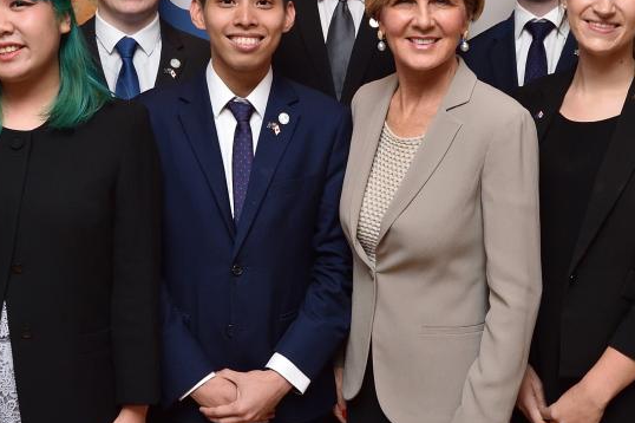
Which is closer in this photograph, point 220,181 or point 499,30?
point 220,181

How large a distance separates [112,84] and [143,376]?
111 cm

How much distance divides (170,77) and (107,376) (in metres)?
1.06

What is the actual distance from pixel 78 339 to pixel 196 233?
0.35 m

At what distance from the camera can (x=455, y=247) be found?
5.92ft

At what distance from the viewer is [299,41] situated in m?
2.63

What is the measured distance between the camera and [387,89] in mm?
2021

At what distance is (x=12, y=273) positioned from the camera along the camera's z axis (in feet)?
5.81

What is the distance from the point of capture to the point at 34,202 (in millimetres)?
1768

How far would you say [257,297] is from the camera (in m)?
1.96

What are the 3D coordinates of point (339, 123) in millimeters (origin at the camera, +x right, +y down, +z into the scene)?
(51, -210, 2056)

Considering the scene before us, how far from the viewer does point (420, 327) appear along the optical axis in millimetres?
1840

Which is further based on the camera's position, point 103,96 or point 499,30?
point 499,30

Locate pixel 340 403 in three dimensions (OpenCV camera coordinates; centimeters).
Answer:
(5, 46, 212)

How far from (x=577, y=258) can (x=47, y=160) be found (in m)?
1.14

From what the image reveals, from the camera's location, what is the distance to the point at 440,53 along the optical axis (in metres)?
1.84

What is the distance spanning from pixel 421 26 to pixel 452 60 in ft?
0.44

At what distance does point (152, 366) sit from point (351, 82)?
1.13 m

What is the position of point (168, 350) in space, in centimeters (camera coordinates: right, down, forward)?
(-33, 31, 194)

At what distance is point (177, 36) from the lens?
106 inches
